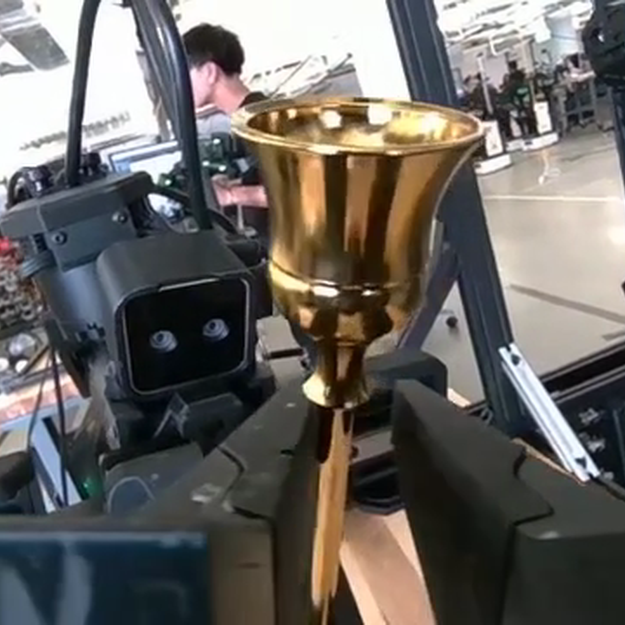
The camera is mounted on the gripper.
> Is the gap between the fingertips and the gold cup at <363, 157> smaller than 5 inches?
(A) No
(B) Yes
B
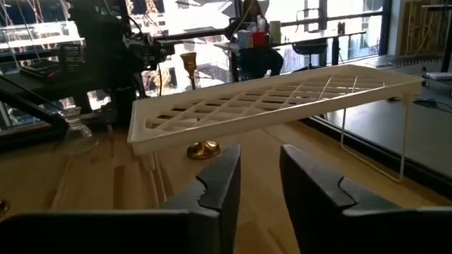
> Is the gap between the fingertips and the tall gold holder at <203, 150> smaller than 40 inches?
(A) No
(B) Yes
B
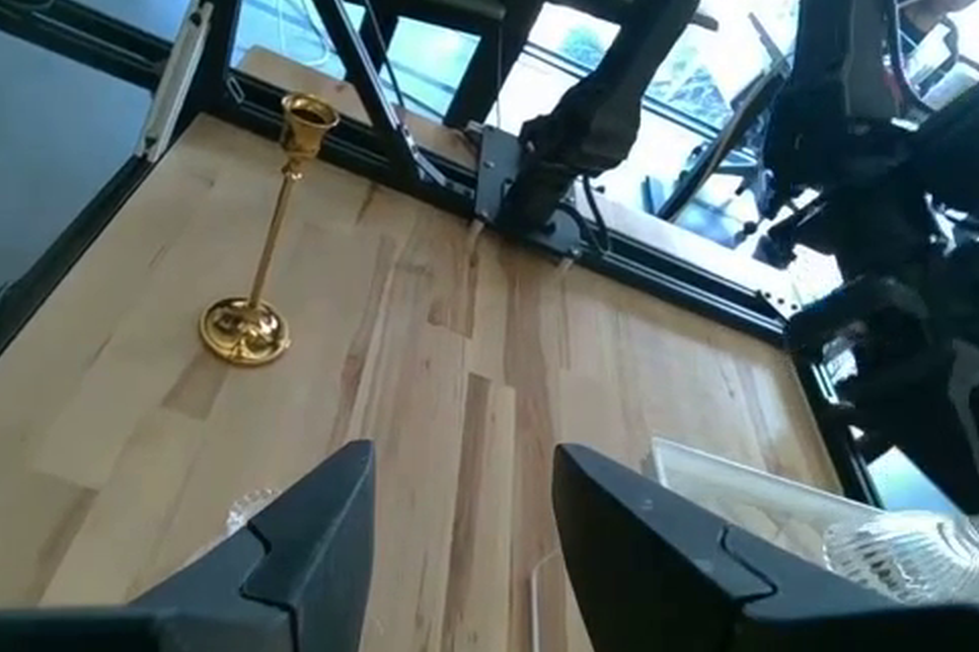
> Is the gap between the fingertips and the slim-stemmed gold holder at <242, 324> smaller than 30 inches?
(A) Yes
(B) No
A
